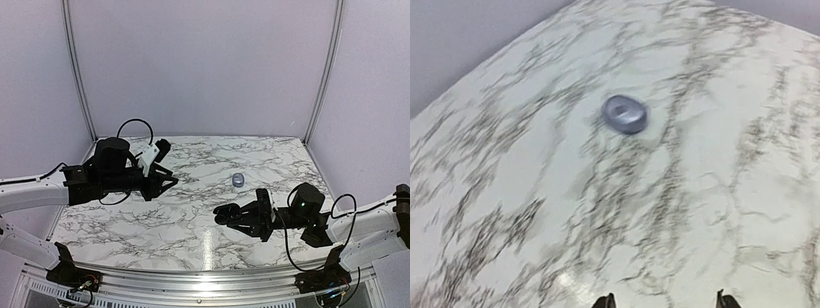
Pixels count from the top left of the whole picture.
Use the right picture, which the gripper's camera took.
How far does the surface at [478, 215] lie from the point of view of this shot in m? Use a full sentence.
The distance between the lens and the surface at [478, 215] is 0.381 m.
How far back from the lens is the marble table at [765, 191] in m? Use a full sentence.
The marble table at [765, 191] is at a depth of 0.355 m.
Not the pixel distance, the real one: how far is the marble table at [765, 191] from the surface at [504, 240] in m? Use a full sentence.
The surface at [504, 240] lies at a distance from the marble table at [765, 191] of about 0.305 m.
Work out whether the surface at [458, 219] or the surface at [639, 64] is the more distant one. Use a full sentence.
Between the surface at [458, 219] and the surface at [639, 64], the more distant from the lens is the surface at [639, 64].
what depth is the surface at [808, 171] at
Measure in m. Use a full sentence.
The image puts the surface at [808, 171] at a depth of 0.360 m.
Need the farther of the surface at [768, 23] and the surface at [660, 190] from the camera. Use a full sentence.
Of the two, the surface at [768, 23] and the surface at [660, 190], the farther is the surface at [768, 23].
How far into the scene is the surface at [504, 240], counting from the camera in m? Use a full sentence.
The estimated depth of the surface at [504, 240] from the camera is 0.357 m.
